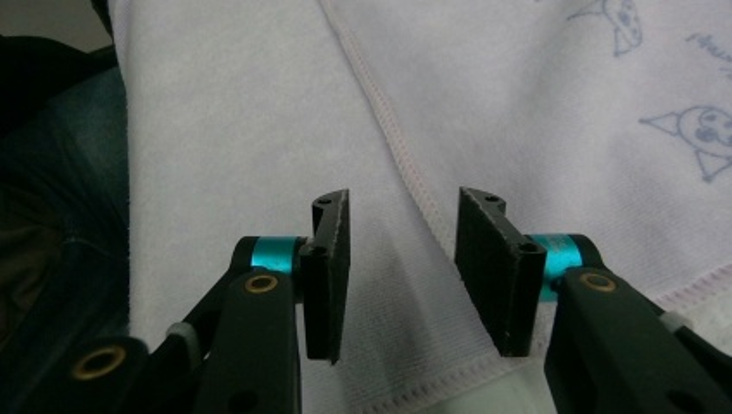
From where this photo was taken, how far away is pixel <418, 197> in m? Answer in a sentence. From the lens, pixel <418, 197> is about 0.175 metres away.
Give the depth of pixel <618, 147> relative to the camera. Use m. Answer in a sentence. Along the camera's viewing axis, pixel <618, 147> is 0.172 metres out.
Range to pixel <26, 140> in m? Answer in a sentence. From where the picture was taken, pixel <26, 140> is about 0.306 metres away.
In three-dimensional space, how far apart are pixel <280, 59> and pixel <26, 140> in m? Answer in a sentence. distance from pixel <280, 59> to pixel <26, 140> is roughly 0.250 metres
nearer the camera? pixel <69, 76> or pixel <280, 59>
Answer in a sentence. Of pixel <280, 59> and pixel <69, 76>, the one nearer the lens is pixel <280, 59>.
